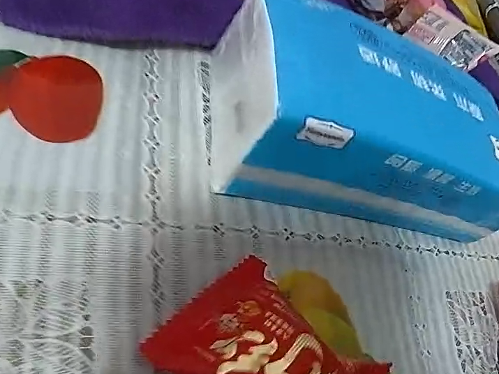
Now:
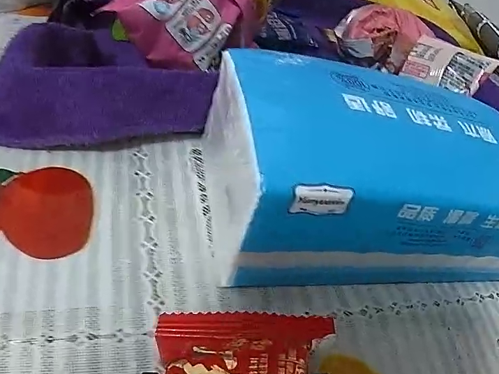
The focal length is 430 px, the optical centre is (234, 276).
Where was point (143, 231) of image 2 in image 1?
[147, 129]
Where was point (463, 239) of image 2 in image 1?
[436, 196]
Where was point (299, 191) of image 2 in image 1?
[309, 122]
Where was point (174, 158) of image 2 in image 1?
[183, 67]
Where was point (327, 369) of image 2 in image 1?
[298, 282]
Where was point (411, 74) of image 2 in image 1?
[416, 37]
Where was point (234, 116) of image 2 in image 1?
[258, 43]
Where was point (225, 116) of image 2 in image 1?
[247, 41]
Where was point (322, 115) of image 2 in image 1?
[337, 60]
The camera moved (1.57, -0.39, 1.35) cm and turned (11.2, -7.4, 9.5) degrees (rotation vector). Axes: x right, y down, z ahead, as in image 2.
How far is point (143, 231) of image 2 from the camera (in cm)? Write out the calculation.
In image 1: (147, 129)
Lens distortion: too large to triangulate
Estimated depth ~ 16.7 cm
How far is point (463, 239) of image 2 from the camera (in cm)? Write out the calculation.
In image 1: (436, 196)
Lens distortion: too large to triangulate
Estimated depth ~ 14.9 cm
